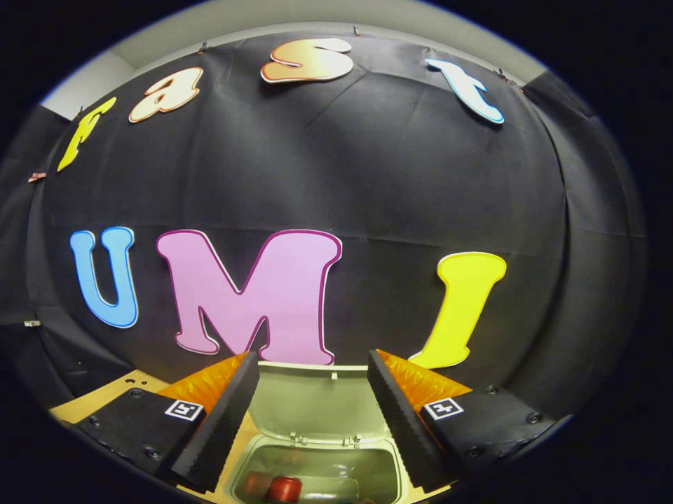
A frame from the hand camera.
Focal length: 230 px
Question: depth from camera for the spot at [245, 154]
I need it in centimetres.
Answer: About 31.8 cm

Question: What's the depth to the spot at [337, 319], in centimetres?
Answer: About 35.9 cm

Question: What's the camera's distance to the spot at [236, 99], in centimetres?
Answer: About 30.2 cm

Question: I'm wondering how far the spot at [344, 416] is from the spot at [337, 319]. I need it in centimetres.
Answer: About 19.6 cm

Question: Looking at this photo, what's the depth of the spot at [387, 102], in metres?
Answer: About 0.312 m

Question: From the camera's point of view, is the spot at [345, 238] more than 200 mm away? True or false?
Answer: True

